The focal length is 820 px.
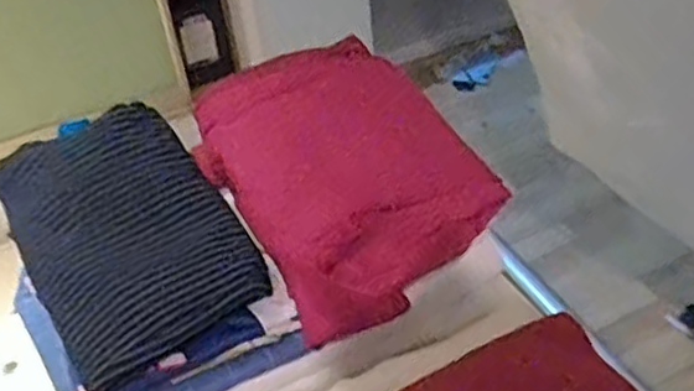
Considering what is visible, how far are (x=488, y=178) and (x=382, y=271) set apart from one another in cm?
12.8

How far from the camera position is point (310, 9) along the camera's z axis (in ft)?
4.899

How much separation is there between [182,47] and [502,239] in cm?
73.1

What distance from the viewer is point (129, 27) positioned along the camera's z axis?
1613 millimetres

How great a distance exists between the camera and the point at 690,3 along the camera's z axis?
2.325 ft

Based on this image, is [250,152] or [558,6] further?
[558,6]

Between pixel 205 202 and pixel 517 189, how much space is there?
3.118ft

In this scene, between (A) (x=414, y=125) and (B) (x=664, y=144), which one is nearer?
(A) (x=414, y=125)

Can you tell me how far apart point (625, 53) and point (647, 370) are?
0.730 meters

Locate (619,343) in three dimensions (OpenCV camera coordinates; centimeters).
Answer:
(46.6, 25.4, 139.7)

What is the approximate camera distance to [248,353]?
65.7 cm

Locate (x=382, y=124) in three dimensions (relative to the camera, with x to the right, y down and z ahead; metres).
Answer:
(0.030, -0.061, 0.709)

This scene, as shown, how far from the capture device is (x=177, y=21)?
168.1 centimetres

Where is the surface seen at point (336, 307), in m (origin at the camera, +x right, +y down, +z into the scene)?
(-0.008, 0.085, 0.625)

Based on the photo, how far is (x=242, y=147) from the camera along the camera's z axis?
0.714 meters

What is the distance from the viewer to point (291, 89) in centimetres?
73.7

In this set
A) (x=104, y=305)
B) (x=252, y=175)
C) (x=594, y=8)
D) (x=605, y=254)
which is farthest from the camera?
(x=605, y=254)

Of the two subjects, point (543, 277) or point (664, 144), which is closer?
point (664, 144)

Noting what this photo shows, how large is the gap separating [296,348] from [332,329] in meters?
0.043

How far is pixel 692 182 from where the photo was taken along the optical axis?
0.850 meters

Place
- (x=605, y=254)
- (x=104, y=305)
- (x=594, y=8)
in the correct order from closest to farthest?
1. (x=104, y=305)
2. (x=594, y=8)
3. (x=605, y=254)

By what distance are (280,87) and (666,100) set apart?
1.215ft

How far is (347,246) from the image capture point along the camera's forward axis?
2.021 ft
